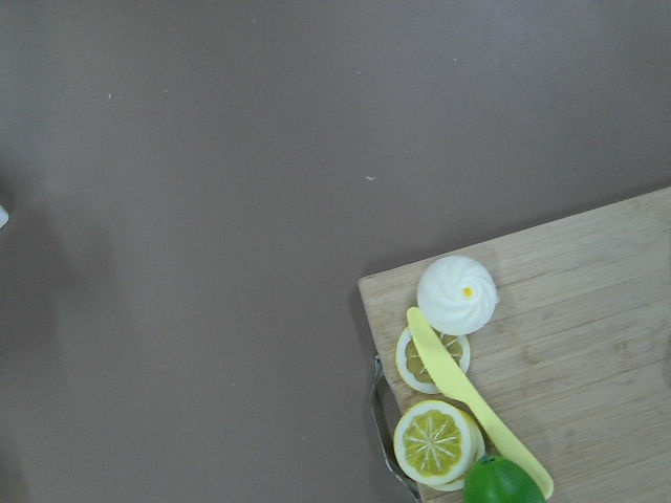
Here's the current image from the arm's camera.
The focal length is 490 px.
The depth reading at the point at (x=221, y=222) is 404 mm.
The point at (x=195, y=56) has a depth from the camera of 422 mm.
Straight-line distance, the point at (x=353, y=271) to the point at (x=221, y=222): 117 mm.
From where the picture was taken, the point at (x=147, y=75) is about 418 mm away.
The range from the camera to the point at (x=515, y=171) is 419 mm.
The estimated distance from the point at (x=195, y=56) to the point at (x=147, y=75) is 45 mm.
